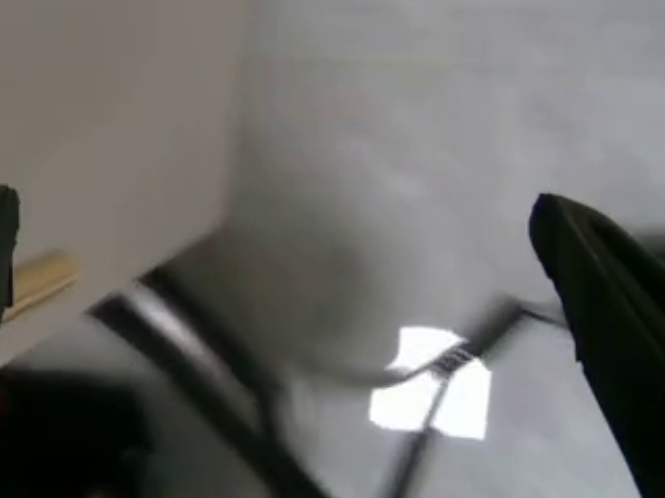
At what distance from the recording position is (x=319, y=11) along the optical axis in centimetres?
70.5

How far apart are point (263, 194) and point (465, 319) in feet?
0.85

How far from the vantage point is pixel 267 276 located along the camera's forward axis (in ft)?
2.52

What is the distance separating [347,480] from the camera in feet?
2.72

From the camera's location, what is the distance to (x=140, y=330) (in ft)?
1.71

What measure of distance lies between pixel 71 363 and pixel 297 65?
1.239ft

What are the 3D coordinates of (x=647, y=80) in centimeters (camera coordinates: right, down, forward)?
(30.8, -16.9, 72.7)

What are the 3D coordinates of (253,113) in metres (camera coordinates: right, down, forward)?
(-0.087, -0.148, 0.737)

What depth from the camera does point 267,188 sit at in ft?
2.43

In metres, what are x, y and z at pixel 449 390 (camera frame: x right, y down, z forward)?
(0.126, 0.157, 0.797)

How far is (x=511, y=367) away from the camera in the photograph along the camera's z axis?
0.79 m

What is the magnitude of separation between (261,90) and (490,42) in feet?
0.78

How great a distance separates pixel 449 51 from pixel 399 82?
58 mm

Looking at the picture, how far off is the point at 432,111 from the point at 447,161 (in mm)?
55

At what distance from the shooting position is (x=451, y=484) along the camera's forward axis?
82.1cm

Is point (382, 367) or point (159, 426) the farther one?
point (382, 367)

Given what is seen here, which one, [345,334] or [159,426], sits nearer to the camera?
[159,426]

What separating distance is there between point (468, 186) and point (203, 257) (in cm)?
29.7

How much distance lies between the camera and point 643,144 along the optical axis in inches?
29.10

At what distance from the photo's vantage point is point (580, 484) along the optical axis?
81.7 cm

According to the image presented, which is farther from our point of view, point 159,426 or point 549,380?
point 549,380
